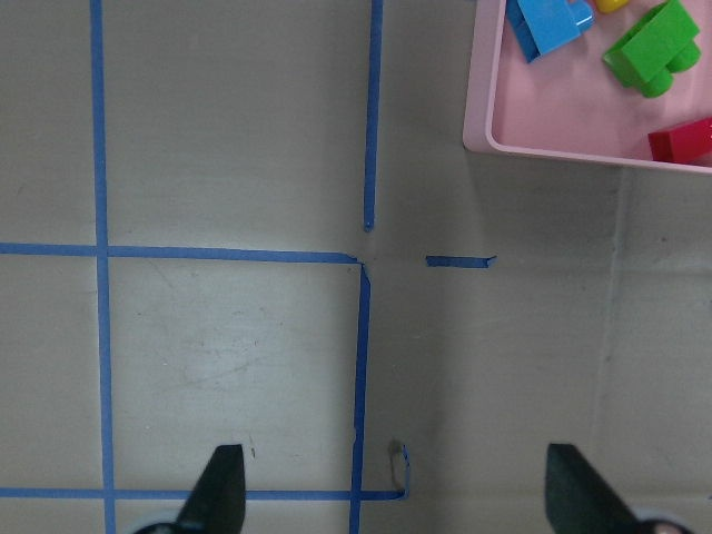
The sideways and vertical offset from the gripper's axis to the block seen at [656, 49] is 24 centimeters to the right and 21 centimeters up.
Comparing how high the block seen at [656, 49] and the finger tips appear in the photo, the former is higher.
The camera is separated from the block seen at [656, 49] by 43 centimeters.
